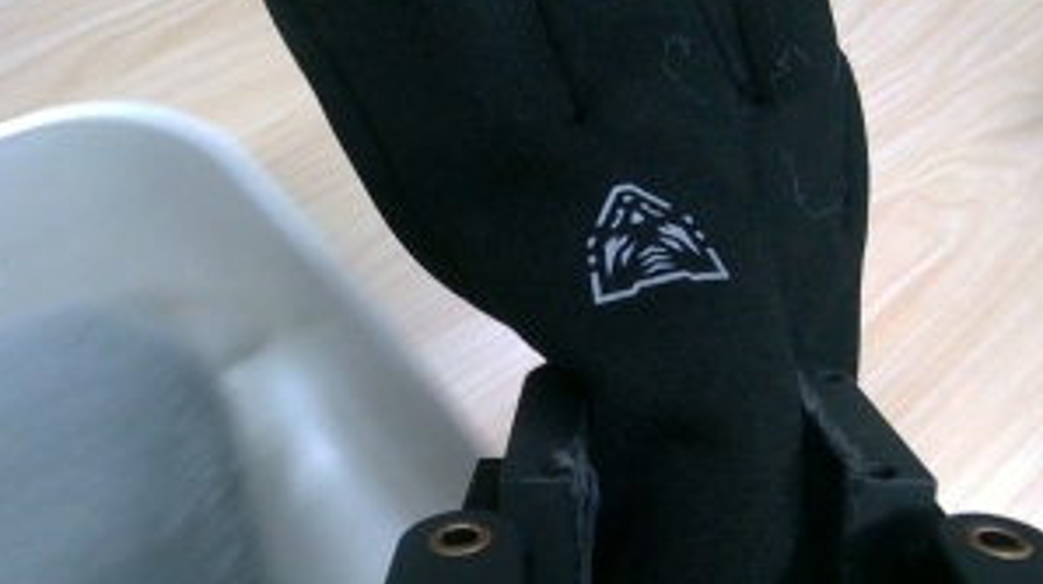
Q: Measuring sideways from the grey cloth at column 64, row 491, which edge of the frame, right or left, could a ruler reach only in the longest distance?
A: right
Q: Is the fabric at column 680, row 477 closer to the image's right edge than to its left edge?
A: yes
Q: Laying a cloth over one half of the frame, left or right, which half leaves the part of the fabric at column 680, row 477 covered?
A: right
